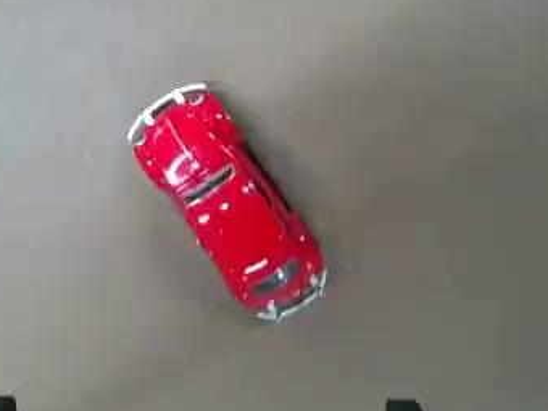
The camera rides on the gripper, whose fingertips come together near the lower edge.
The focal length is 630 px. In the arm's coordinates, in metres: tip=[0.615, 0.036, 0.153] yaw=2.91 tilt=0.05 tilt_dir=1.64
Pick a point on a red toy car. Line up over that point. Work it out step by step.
Red toy car: at (190, 149)
Going straight down, the gripper lands at: (219, 271)
Error right in the picture: about -0.012 m
Error up in the picture: about 0.054 m
Picture right, in the arm's axes = (cos(yaw), sin(yaw)) = (cos(2.91), sin(2.91)) = (-0.973, 0.230)
Picture up, in the arm's axes = (-sin(yaw), cos(yaw)) = (-0.230, -0.973)
Move = error right * picture right + error up * picture up = -0.012 * (-0.973, 0.230) + 0.054 * (-0.230, -0.973) = (-0.001, -0.055) m
Goal = tip + move = (0.615, 0.036) + (-0.001, -0.055) = (0.614, -0.019) m
Distance to move = sqrt((-0.001)^2 + (-0.055)^2) = 0.055 m
Lined up already (within 0.02 m)? 0.055 >= 0.02, so no
